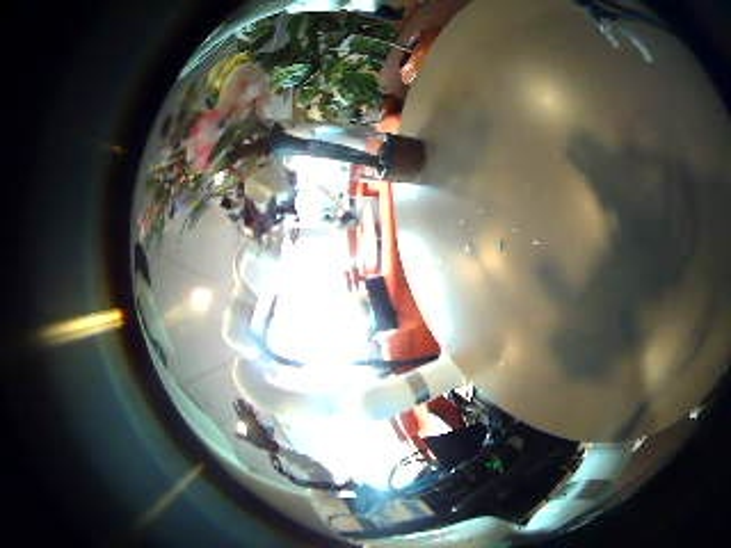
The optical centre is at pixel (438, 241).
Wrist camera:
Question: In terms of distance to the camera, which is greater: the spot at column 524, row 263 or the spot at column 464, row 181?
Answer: The spot at column 464, row 181, I'd say.

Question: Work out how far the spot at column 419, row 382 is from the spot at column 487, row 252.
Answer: Approximately 36.9cm.

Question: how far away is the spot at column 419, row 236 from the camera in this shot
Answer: Approximately 41.8cm.

